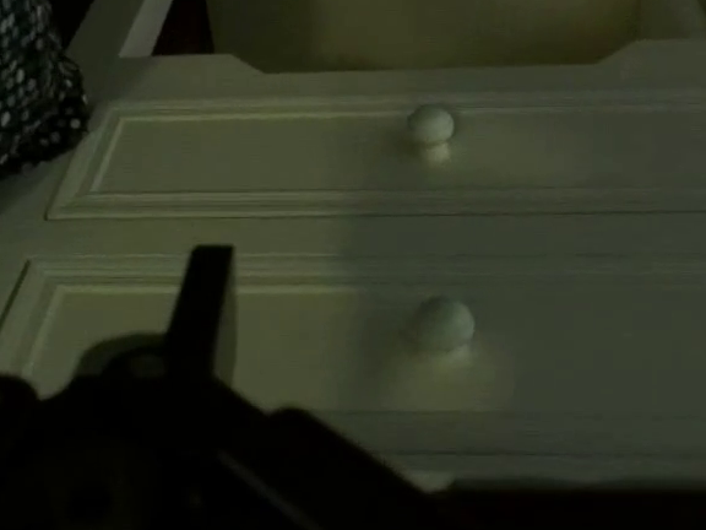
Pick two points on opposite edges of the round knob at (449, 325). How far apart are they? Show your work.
Physical size ~ 2.0 cm
Endpoints: (411, 325), (474, 325)
Apparent size = 474 - 411 = 63 px
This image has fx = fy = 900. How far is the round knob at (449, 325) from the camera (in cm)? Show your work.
Depth = focal length * physical size / apparent size = 900 * 2.0 / 63 = 28.6 cm
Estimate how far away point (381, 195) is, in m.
0.344
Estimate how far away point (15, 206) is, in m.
0.357
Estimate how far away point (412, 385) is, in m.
0.275
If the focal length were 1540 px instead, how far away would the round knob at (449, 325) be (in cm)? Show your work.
Depth = focal length * physical size / apparent size = 1540 * 2.0 / 63 = 48.9 cm
